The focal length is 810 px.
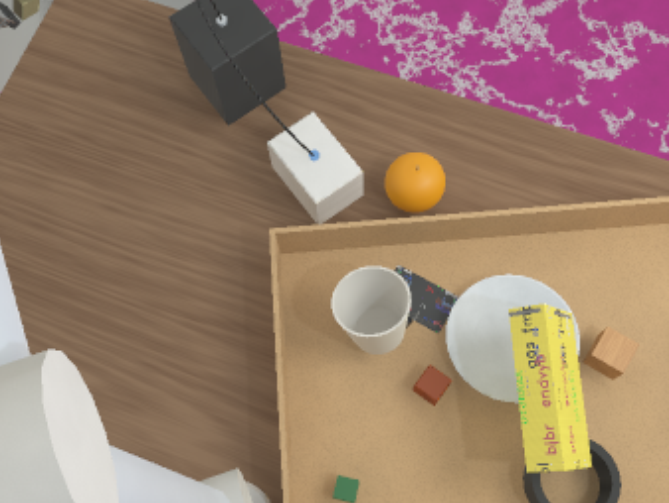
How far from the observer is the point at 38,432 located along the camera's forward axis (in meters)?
0.26

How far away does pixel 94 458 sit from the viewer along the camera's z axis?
30.0 centimetres

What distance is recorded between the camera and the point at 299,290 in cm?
101.1

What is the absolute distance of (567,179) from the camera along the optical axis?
3.469 ft

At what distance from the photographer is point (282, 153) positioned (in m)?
1.00

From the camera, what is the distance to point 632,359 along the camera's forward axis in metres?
0.97

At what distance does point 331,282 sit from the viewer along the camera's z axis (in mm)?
1014
